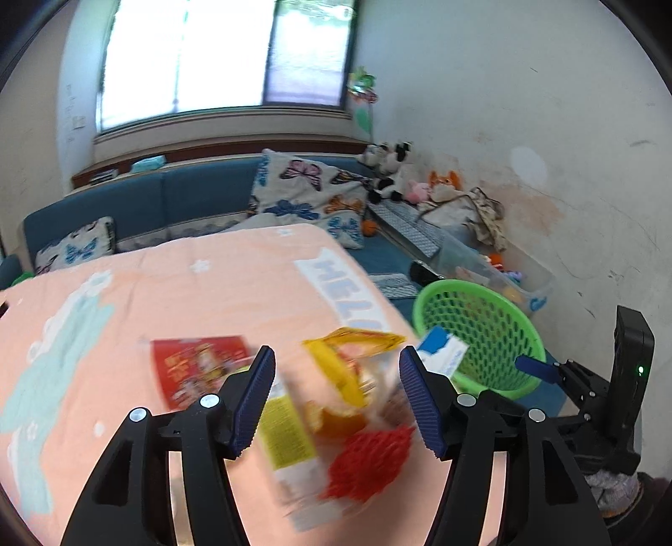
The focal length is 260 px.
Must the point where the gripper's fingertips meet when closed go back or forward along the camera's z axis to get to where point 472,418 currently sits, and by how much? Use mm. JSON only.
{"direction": "back", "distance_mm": 68}

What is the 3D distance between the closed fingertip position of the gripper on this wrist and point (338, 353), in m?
0.140

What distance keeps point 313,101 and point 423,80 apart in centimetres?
98.7

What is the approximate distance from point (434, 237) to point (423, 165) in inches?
19.59

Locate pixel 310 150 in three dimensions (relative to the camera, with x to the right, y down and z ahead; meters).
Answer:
(-0.153, -0.848, 1.467)

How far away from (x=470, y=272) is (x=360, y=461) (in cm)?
80.4

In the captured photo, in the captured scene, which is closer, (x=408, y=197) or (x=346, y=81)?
(x=408, y=197)

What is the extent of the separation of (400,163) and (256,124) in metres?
1.110

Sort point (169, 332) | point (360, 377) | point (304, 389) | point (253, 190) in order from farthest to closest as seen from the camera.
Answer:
point (253, 190) > point (169, 332) > point (304, 389) > point (360, 377)

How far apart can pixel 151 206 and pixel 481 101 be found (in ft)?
5.335

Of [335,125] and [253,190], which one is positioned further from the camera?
[335,125]

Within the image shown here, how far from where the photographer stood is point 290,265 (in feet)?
1.589

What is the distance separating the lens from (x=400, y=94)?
1.228 m

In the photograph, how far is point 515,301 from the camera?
663mm

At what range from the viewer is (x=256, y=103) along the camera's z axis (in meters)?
1.539

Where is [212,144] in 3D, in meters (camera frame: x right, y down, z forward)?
(-0.704, -0.813, 1.203)

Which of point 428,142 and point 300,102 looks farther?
point 300,102

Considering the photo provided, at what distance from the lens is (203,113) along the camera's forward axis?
134.9 centimetres

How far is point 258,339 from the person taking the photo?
33.3 centimetres

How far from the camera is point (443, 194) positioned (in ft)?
3.474

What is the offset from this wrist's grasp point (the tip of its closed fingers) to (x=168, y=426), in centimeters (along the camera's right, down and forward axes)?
(-5.1, 0.9, -7.1)

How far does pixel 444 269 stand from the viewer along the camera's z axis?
3.041ft

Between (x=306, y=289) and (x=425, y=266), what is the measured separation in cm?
67.5

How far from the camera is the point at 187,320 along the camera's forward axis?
338 mm

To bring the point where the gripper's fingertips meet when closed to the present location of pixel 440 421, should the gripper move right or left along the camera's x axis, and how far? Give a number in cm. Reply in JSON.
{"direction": "right", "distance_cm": 3.3}

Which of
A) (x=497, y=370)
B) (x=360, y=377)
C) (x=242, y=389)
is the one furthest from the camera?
(x=497, y=370)

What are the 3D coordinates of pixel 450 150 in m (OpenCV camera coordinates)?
(0.571, -0.668, 1.055)
